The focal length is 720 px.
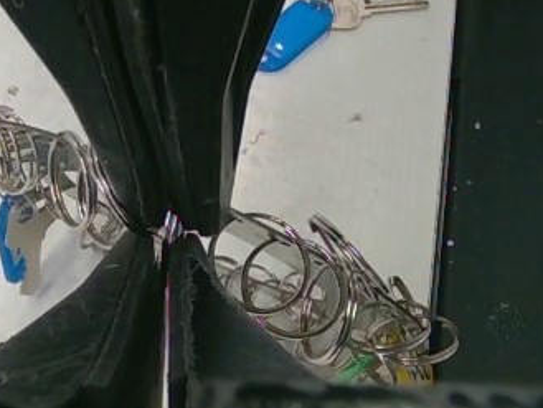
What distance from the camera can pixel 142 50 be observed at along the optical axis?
0.316ft

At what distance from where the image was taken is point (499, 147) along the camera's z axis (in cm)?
31.3

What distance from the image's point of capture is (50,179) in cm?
19.1

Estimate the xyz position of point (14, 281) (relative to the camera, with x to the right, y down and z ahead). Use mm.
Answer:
(-101, 30, 272)

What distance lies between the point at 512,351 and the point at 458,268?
3.5cm

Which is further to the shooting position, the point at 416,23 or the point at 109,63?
the point at 416,23

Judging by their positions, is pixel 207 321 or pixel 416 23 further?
pixel 416 23

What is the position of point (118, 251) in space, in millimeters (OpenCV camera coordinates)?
(-28, 8, 126)

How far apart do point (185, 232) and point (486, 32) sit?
25.2cm

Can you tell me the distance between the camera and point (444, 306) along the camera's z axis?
281 millimetres

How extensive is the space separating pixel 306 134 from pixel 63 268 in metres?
0.117

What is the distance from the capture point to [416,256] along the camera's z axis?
0.949 ft

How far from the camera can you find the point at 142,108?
0.353 feet

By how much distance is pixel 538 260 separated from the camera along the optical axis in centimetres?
29.0

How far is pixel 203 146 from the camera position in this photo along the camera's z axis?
4.39 inches

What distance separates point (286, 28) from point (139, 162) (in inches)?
9.17

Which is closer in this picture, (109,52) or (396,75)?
(109,52)
